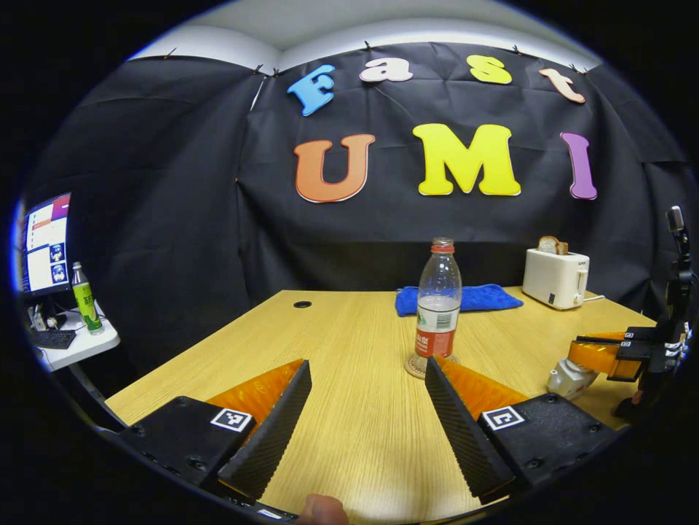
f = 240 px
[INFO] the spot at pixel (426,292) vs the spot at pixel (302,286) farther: the spot at pixel (302,286)
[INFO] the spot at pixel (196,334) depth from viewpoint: 63 cm
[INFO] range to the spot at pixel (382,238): 68 cm
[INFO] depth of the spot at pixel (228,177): 73 cm
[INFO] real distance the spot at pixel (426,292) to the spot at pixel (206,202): 77 cm
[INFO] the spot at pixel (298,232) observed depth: 76 cm
